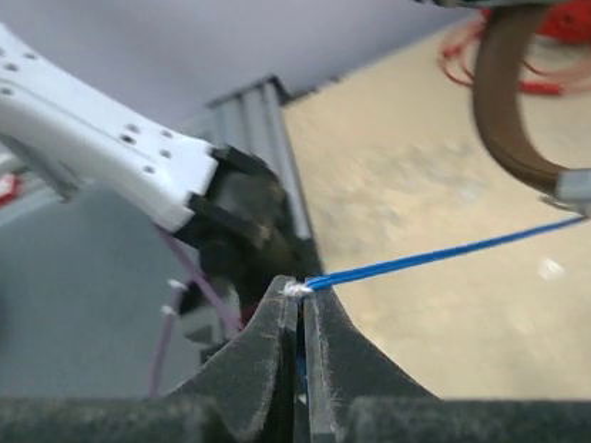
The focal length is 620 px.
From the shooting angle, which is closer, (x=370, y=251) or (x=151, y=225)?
(x=370, y=251)

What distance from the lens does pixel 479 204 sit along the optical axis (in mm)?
554

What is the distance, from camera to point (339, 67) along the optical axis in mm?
792

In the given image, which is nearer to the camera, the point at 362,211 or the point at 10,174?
the point at 362,211

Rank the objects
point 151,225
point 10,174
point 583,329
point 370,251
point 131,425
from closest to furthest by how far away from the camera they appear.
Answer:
point 131,425 → point 583,329 → point 370,251 → point 151,225 → point 10,174

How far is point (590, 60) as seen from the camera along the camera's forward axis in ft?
1.951

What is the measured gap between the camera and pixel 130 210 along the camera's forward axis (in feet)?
2.432

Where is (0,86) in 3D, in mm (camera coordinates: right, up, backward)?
(-199, 91, -421)

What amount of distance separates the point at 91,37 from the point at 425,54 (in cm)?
38.1

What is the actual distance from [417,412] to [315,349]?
0.213 ft

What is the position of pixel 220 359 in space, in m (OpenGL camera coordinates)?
(-0.011, -0.021, -0.094)

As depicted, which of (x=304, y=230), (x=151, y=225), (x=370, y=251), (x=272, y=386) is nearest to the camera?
(x=272, y=386)

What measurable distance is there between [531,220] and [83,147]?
0.365 m

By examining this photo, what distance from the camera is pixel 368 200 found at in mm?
611

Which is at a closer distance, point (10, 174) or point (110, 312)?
point (110, 312)

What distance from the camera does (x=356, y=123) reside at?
682mm

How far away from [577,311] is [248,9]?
48.2cm

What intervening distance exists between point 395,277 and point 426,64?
0.893 ft

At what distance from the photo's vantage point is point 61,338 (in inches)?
26.19

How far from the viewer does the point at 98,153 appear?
44.6cm

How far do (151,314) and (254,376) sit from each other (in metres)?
0.570

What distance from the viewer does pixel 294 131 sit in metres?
0.719

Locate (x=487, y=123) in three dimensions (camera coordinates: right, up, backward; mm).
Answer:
(98, 50, -312)
